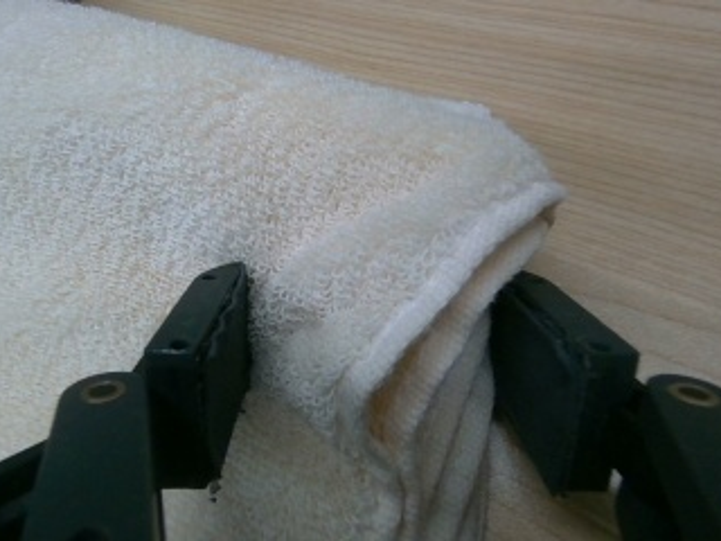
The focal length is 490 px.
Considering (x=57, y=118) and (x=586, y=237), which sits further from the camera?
(x=586, y=237)

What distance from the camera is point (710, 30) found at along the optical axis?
0.131 m

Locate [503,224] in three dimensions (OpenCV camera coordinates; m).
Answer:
(0.021, -0.007, 0.074)

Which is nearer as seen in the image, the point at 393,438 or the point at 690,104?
the point at 393,438

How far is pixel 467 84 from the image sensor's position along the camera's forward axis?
0.143 metres

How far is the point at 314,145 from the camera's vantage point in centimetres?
7.9

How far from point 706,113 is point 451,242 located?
0.091m

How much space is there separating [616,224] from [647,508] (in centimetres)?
6.9

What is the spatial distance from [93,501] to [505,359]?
0.064 meters

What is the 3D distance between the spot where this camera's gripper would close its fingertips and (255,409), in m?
0.043

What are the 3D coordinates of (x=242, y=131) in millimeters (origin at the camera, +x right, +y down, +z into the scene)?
(-20, -23, 81)

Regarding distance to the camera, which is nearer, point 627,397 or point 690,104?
point 627,397

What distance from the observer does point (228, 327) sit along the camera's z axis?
2.74 inches

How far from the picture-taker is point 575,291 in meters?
0.110

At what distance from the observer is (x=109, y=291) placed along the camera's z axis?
81mm

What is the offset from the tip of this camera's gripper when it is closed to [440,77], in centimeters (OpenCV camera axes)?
(2.3, -6.3, 3.4)

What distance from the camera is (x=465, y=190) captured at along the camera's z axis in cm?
7.6

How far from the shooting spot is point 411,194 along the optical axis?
0.249ft

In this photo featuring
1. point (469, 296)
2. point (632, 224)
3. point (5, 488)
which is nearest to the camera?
point (5, 488)

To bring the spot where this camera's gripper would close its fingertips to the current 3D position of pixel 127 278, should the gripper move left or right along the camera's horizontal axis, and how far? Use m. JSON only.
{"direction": "left", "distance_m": 0.041}

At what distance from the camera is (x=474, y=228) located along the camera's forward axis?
73 mm

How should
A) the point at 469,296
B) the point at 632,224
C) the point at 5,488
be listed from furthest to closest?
1. the point at 632,224
2. the point at 469,296
3. the point at 5,488

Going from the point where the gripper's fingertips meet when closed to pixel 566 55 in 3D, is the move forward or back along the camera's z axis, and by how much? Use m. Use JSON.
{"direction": "forward", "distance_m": 0.026}

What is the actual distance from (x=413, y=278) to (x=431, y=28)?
4.64 inches

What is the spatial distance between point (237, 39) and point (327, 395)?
0.158m

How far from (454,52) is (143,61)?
0.310ft

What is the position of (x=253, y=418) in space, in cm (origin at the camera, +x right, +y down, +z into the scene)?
(-1.7, 2.4, 7.7)
